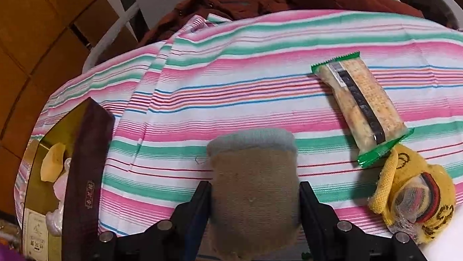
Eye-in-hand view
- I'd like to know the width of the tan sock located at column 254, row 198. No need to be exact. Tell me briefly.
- Something like 2 inches.
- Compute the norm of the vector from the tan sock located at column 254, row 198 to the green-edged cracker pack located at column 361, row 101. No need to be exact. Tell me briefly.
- Roughly 5 inches.
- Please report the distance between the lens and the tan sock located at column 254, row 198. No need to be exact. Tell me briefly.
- About 4 inches.
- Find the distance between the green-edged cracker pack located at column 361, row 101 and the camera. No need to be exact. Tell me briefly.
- Somewhere near 7 inches.
